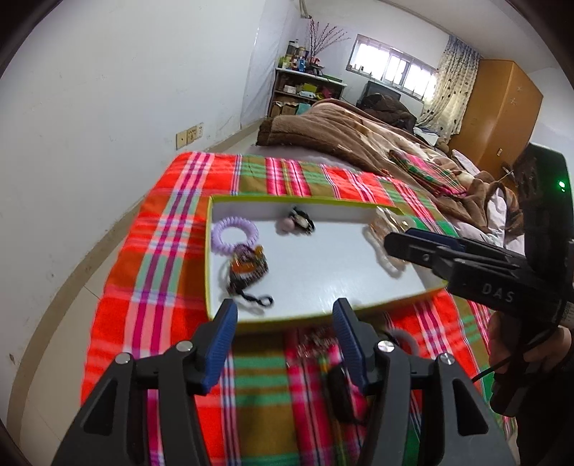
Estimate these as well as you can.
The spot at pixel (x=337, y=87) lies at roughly 181.3 centimetres from the camera.
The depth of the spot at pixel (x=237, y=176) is 32.1 centimetres.
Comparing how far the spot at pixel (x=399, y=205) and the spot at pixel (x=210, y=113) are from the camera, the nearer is the spot at pixel (x=399, y=205).
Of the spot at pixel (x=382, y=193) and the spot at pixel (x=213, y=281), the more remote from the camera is the spot at pixel (x=382, y=193).
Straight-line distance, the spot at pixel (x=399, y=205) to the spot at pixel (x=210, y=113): 122.0 centimetres.
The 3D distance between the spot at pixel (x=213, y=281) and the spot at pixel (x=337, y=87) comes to 242.3 centimetres.
